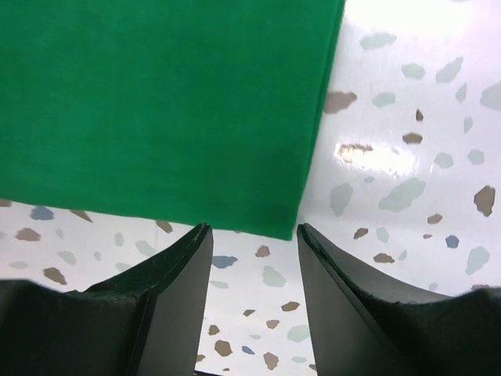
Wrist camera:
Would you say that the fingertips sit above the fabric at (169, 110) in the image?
no

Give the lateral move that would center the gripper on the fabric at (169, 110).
4.7 cm left

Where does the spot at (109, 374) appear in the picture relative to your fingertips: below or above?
below

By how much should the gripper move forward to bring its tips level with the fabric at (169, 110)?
6.1 cm

